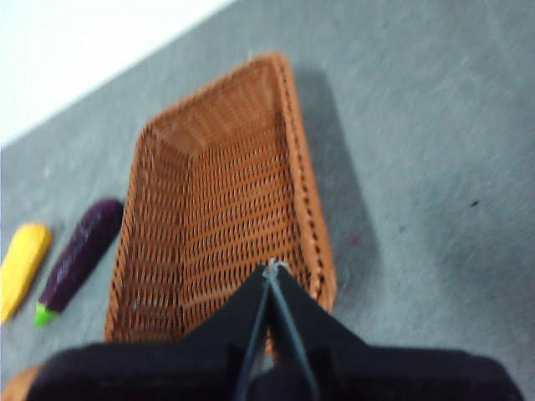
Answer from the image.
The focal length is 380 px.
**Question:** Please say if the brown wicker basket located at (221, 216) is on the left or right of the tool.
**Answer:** Left.

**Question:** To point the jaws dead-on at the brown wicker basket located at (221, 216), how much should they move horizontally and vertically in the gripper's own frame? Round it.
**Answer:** 5 centimetres left; 8 centimetres down.

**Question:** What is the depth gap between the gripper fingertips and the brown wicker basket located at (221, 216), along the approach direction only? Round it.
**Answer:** 22 centimetres.

